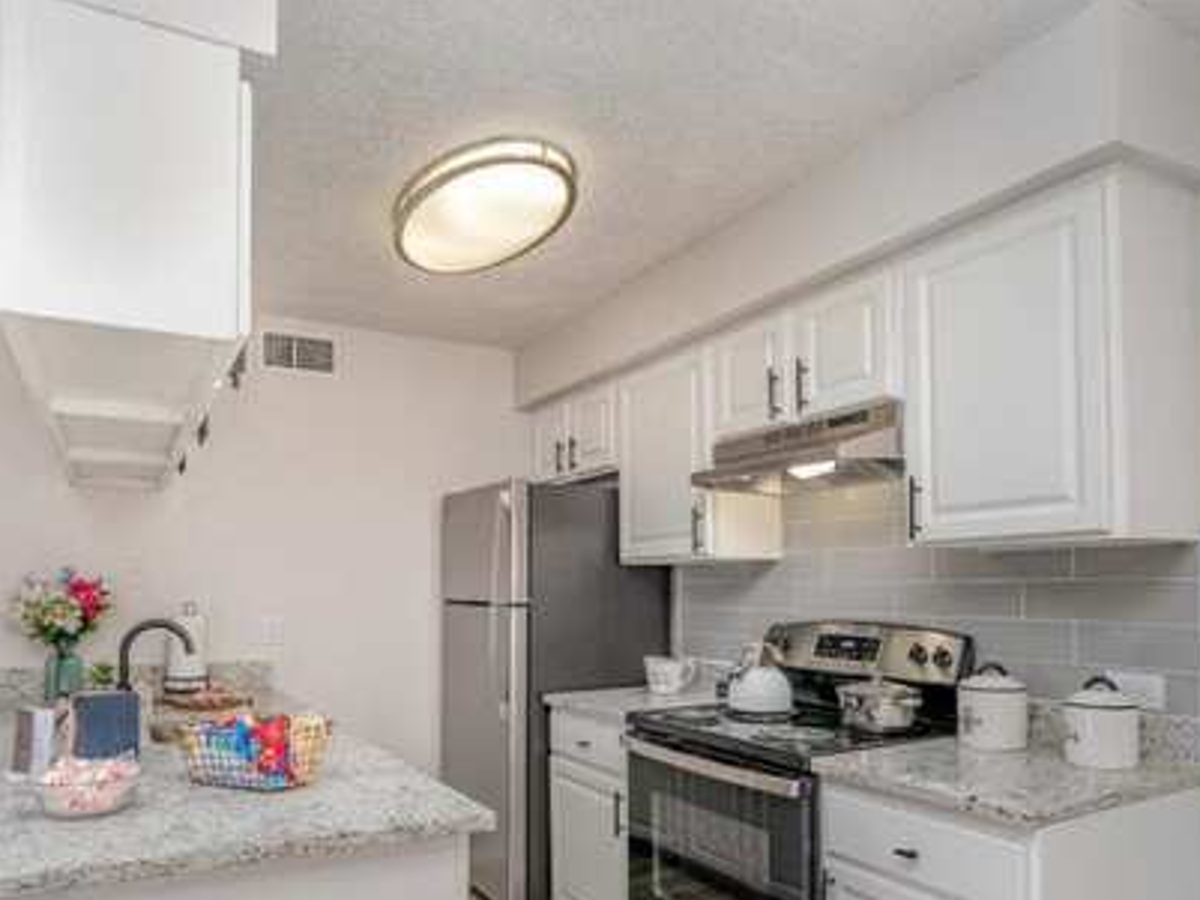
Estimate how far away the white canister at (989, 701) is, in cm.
214.6
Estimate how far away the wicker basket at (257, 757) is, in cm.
158.5
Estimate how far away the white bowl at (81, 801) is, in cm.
135.4
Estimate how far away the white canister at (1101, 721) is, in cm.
193.7
